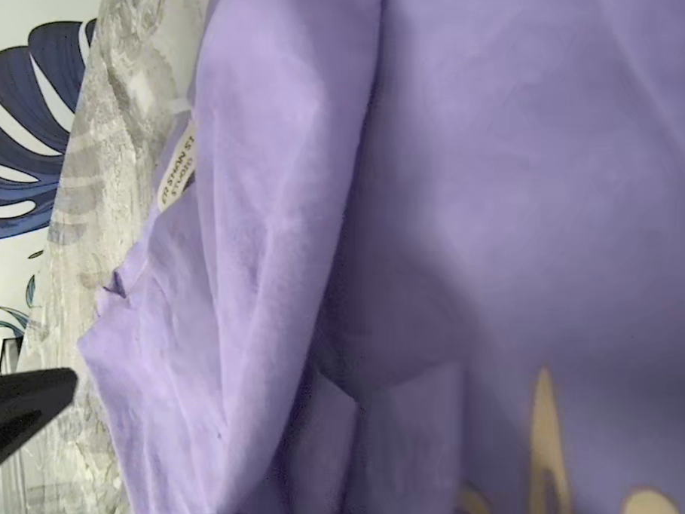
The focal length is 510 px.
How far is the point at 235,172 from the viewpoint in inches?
5.06

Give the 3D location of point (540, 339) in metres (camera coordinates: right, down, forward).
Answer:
(0.032, 0.013, 0.095)

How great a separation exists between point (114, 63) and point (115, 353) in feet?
0.524

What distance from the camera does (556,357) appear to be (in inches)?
3.69

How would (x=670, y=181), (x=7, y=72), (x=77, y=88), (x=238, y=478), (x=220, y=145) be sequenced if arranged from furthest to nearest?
(x=77, y=88)
(x=7, y=72)
(x=220, y=145)
(x=238, y=478)
(x=670, y=181)

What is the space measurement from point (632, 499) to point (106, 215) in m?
0.269

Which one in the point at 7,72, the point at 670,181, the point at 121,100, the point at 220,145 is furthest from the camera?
the point at 7,72

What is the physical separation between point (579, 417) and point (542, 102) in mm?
48

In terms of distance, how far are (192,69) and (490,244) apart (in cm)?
15.6

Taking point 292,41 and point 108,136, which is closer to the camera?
point 292,41

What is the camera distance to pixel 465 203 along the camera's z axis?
0.333 ft

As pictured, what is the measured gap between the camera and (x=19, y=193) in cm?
43.0

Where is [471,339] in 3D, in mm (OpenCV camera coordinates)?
(23, 14, 103)

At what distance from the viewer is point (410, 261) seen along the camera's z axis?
109 mm

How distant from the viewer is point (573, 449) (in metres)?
0.092

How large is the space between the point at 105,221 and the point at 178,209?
11.6 centimetres

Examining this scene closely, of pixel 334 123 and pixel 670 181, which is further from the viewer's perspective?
pixel 334 123

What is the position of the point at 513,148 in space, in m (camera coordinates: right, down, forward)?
(0.028, -0.018, 0.096)

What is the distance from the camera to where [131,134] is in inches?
10.12

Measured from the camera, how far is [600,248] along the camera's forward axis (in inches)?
3.49

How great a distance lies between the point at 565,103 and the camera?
0.300 ft

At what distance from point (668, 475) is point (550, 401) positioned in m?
0.017

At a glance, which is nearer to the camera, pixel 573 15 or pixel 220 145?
pixel 573 15
